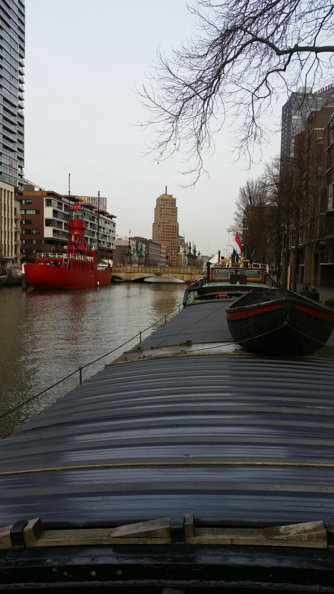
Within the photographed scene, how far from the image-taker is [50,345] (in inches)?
886

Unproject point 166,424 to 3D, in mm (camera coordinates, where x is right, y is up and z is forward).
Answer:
(-3, -1420, 4723)

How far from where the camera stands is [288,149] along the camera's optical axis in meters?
50.3

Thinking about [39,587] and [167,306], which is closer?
[39,587]

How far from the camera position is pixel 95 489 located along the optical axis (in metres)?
3.52

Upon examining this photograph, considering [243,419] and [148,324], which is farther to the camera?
[148,324]

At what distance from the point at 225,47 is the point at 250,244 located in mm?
50868

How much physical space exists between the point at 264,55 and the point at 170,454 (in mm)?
7465

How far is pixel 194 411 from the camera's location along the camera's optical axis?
16.4 ft

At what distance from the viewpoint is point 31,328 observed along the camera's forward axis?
27.9 meters

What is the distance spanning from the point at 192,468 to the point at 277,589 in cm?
121

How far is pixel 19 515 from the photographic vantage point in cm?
336

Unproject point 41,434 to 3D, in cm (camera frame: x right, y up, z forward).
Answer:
(-158, -173, 532)

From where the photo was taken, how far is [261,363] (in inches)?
281

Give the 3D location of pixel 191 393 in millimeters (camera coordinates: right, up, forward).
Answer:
(324, -1304, 5707)

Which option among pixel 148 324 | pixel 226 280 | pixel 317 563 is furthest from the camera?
pixel 148 324

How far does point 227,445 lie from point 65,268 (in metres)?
60.3

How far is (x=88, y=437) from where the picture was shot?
4.79m

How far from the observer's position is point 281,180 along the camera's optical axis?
3372 centimetres

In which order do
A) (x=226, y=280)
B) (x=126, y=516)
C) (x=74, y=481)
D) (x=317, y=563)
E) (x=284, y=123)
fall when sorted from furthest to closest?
(x=226, y=280)
(x=284, y=123)
(x=74, y=481)
(x=126, y=516)
(x=317, y=563)

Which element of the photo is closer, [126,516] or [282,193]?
[126,516]

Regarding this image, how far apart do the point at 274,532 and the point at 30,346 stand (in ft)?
69.5

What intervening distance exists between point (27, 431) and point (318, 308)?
16.2ft
